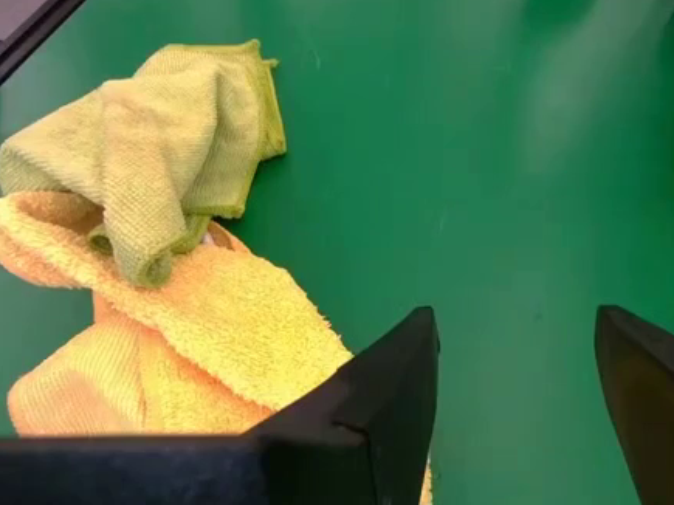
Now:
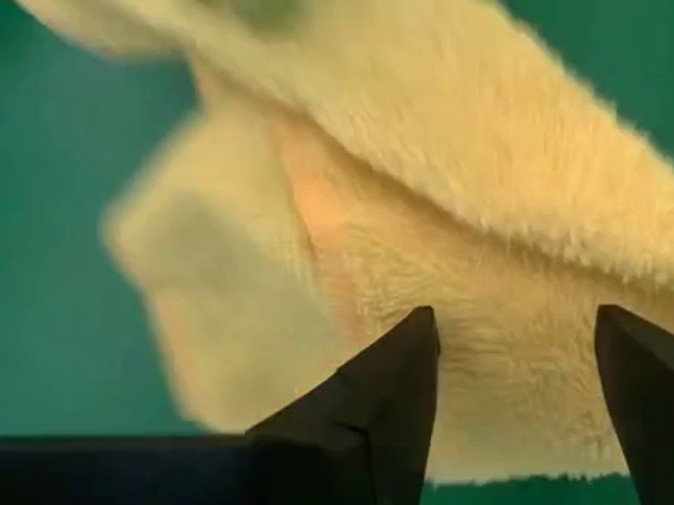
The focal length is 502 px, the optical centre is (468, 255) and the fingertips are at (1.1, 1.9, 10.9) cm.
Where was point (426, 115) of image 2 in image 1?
[228, 335]
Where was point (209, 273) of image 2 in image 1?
[71, 418]
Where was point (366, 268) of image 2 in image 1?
[174, 415]
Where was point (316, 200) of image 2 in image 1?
[153, 377]
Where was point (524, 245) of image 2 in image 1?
[270, 409]
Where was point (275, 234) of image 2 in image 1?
[121, 394]
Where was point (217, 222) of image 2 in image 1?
[85, 385]
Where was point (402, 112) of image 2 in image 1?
[213, 333]
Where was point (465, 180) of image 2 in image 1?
[242, 372]
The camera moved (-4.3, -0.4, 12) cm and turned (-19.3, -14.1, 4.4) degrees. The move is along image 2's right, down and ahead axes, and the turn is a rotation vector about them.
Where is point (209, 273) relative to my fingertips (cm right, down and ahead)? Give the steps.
Match in image 1: (71, 418)
Lens distortion: too large to triangulate
Depth by eye ≈ 14.4 cm
Right of the camera = (x - centre x) × depth / focal length = (209 - 468) × 14.4 / 502 = -7.4 cm
Down from the camera = (y - centre y) × depth / focal length = (273 - 255) × 14.4 / 502 = 0.5 cm
Offset = (right, down, depth) - fingertips = (-7.4, 0.5, 14.4) - (1.1, 1.9, 10.9) = (-8.5, -1.4, 3.5) cm
Is that point where the fingertips would close? no
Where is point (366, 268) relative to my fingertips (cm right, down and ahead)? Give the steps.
Match in image 1: (174, 415)
Lens distortion: small, but the parallax is too slight for a reliable depth
Depth by eye ≈ 13.4 cm
Right of the camera = (x - centre x) × depth / focal length = (366 - 468) × 13.4 / 502 = -2.7 cm
Down from the camera = (y - centre y) × depth / focal length = (268 - 255) × 13.4 / 502 = 0.3 cm
Offset = (right, down, depth) - fingertips = (-2.7, 0.3, 13.4) - (1.1, 1.9, 10.9) = (-3.8, -1.6, 2.5) cm
Is that point where the fingertips would close? no
